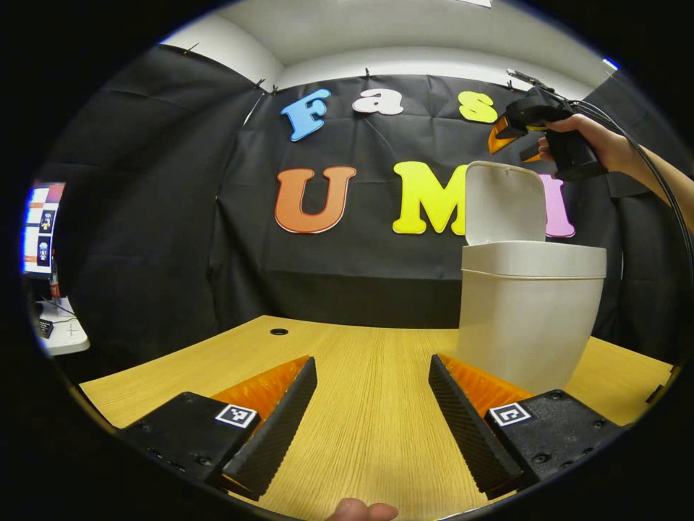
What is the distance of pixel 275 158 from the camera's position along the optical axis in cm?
81.5

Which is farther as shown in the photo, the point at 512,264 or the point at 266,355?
the point at 266,355

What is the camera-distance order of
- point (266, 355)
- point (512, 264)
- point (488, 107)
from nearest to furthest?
point (512, 264), point (266, 355), point (488, 107)

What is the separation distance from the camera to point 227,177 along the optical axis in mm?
779

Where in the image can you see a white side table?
(63, 333)

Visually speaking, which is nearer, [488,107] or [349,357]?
[349,357]

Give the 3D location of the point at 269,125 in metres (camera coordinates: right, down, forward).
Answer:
(-0.368, -0.677, 0.821)

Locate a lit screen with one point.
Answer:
(40, 231)

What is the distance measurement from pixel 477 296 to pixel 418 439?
0.23m

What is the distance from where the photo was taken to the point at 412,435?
7.61 inches

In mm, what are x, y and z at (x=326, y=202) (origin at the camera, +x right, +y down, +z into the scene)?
(-74, -225, 764)

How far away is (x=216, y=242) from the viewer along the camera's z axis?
2.514ft

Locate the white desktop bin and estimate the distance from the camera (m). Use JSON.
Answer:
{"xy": [530, 319], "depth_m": 0.173}

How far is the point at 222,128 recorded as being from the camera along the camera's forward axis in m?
0.70

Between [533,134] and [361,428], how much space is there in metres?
1.27

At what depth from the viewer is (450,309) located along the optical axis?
2.187ft

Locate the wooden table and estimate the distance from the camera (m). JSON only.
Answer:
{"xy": [349, 362], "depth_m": 0.414}

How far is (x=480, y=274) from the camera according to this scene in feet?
0.85

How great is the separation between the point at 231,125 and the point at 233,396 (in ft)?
3.60

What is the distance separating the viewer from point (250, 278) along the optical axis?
795 millimetres

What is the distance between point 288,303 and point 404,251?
0.43 metres
